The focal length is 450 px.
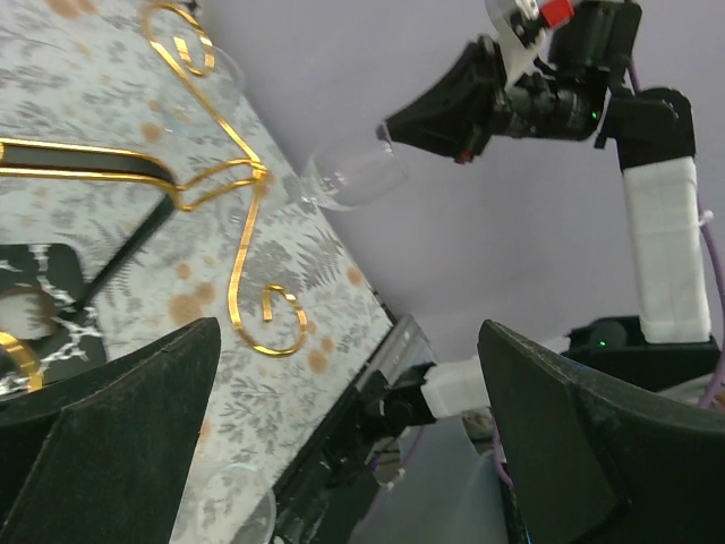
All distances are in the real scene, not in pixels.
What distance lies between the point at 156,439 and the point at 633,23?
472 millimetres

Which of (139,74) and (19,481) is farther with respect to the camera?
(139,74)

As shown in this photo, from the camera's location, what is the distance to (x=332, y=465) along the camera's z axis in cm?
61.9

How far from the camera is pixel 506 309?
0.834 m

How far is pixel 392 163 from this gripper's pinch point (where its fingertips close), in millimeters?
326

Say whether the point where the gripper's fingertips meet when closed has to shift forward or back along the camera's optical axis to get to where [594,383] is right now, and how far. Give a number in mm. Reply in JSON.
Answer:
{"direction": "back", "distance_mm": 59}

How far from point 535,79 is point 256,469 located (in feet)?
1.685

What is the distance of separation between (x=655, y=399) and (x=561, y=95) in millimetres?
392

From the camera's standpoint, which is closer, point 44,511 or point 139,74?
point 44,511

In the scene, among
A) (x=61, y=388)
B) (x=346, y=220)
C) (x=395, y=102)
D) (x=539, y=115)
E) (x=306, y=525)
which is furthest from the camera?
(x=346, y=220)

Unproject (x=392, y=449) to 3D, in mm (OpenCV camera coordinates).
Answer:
(63, 278, 713)

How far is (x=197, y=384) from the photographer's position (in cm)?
12.9

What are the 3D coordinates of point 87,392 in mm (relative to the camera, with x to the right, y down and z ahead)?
(-50, 22, 83)

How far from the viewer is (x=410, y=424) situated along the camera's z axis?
62.2 cm

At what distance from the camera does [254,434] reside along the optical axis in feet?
1.800

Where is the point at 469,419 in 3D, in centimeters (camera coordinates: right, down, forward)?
(24.3, 30.1, 92.8)

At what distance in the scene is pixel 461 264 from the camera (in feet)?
2.713

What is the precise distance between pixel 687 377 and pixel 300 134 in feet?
2.308

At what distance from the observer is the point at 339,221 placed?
891 mm

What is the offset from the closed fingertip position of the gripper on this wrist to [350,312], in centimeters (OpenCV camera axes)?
(-0.4, 4.6, 64.5)

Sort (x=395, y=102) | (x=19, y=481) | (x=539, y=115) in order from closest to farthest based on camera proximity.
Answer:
(x=19, y=481) < (x=539, y=115) < (x=395, y=102)

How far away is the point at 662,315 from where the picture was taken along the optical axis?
16.93 inches

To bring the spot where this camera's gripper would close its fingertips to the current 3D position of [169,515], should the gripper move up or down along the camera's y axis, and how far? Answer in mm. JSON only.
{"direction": "down", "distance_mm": 42}

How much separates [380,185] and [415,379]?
0.975 feet

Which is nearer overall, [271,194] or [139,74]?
[139,74]

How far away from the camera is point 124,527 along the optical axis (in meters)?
0.089

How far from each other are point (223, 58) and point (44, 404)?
879 mm
